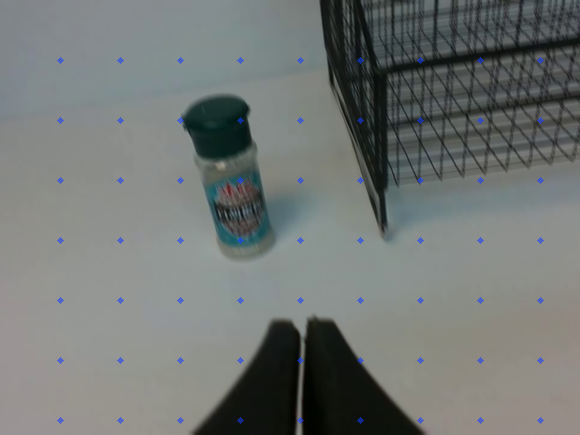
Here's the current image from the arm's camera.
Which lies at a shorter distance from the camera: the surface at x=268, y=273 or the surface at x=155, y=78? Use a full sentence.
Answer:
Of the surface at x=268, y=273 and the surface at x=155, y=78, nearest the camera position is the surface at x=268, y=273.
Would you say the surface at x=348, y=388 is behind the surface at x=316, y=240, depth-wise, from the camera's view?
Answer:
no
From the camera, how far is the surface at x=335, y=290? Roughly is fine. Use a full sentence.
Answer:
The estimated depth of the surface at x=335, y=290 from the camera is 330 mm.
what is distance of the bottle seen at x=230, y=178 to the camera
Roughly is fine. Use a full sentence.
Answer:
The distance from the camera to the bottle seen at x=230, y=178 comes out to 321 mm.
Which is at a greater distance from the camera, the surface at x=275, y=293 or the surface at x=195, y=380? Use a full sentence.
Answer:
Comparing how far the surface at x=275, y=293 and the surface at x=195, y=380 are from the camera, the farther is the surface at x=275, y=293.
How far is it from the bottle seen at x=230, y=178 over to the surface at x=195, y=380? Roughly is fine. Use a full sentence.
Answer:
The distance of the bottle seen at x=230, y=178 from the surface at x=195, y=380 is about 115 mm.
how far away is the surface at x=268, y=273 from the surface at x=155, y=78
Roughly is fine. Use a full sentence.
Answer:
From the surface at x=155, y=78 to the surface at x=268, y=273 it is 307 mm.
